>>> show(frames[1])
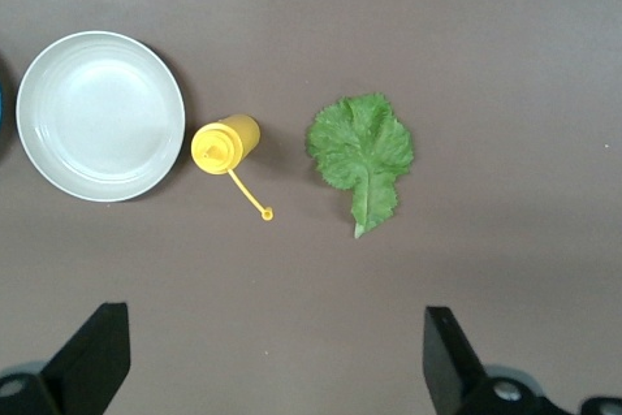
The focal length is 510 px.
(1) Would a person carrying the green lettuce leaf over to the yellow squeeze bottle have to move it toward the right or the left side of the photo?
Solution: left
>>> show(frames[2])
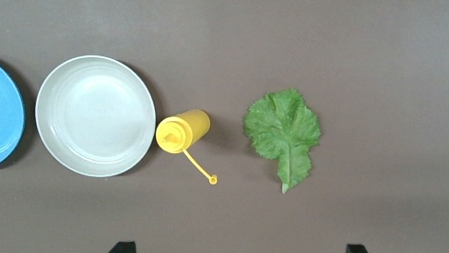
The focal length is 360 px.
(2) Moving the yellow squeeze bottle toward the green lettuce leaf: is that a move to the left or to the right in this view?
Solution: right
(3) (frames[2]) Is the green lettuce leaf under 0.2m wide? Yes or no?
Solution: Yes.
